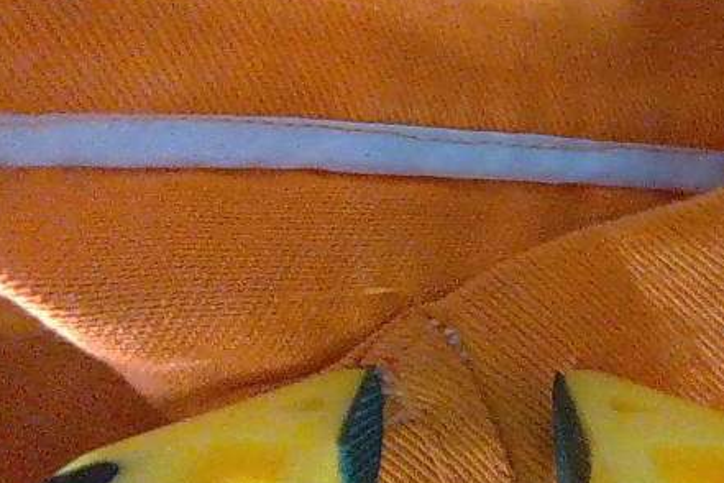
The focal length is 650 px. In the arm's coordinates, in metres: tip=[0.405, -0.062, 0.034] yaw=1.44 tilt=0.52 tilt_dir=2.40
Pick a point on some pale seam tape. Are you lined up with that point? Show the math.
Pale seam tape: pixel (345, 147)
Going straight down, the gripper lands at: (467, 362)
Gap right in the picture ≈ -0.017 m
Gap up in the picture ≈ 0.032 m
Picture right, in the arm's axes = (cos(yaw), sin(yaw)) = (cos(1.44), sin(1.44)) = (0.130, 0.991)
Picture up, in the arm's axes = (-sin(yaw), cos(yaw)) = (-0.991, 0.130)
Move = gap right · picture right + gap up · picture up = -0.017 · (0.130, 0.991) + 0.032 · (-0.991, 0.130) = (-0.034, -0.013) m
New position = tip + move = (0.405, -0.062) + (-0.034, -0.013) = (0.371, -0.075) m
Length of the move = √((-0.034)² + (-0.013)²) = 0.036 m
Lined up (within 0.02 m)? 0.036 ≥ 0.02, so no
